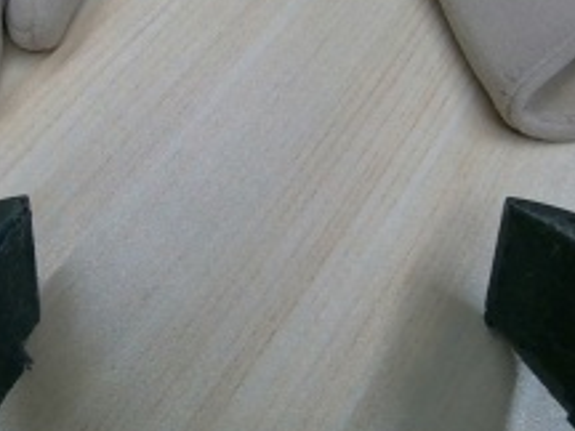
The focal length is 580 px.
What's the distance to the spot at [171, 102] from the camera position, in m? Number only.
0.123
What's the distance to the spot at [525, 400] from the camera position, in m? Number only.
0.105
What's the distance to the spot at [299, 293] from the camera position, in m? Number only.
0.108
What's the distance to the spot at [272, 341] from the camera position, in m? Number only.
0.104
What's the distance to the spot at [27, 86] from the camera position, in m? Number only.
0.121
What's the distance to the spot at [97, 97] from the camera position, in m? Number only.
0.122
